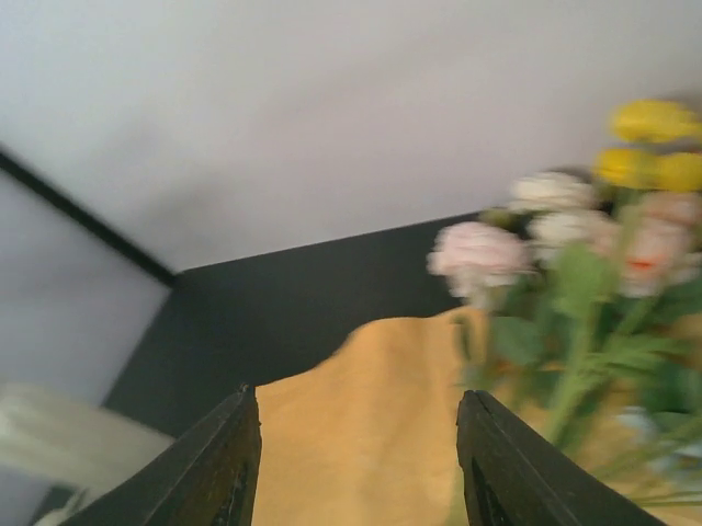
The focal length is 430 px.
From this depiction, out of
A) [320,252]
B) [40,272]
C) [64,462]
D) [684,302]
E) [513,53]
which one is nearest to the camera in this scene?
[684,302]

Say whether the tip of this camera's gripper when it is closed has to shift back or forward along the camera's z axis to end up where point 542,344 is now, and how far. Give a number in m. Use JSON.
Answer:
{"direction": "forward", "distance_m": 0.227}

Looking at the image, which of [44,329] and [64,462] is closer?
[64,462]

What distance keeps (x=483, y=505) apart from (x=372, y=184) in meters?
0.457

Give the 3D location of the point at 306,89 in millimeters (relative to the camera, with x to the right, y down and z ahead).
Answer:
(-40, -176, 430)

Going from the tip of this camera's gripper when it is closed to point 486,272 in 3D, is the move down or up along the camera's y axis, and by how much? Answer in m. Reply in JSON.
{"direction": "up", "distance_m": 0.027}

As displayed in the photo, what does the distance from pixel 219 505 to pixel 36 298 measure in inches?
33.92

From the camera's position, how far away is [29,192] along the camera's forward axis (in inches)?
30.06

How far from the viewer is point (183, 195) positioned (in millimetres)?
669

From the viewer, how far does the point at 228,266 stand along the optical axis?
0.793m

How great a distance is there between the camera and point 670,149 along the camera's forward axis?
30.2cm

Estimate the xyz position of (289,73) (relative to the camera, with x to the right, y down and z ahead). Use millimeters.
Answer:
(-57, -188, 422)

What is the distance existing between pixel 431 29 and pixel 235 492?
363 mm

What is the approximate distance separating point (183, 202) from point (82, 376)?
0.404m

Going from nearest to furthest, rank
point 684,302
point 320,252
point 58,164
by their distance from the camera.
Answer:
point 684,302 < point 320,252 < point 58,164

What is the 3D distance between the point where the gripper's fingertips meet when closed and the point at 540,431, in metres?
0.272

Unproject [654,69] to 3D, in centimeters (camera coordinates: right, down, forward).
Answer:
(23.1, -14.6, 31.9)

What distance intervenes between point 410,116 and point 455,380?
0.254 meters

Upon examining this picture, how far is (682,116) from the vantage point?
0.923ft

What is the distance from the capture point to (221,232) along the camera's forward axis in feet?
2.388

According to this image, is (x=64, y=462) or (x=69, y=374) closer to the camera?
(x=64, y=462)

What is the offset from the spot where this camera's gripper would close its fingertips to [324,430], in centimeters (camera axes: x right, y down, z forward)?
(-2.5, 12.9, 32.3)

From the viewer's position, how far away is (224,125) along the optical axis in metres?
0.511

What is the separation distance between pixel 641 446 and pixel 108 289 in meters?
0.880

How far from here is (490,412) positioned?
7.7cm

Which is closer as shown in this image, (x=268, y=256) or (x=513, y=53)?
(x=513, y=53)

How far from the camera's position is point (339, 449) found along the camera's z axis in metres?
0.382
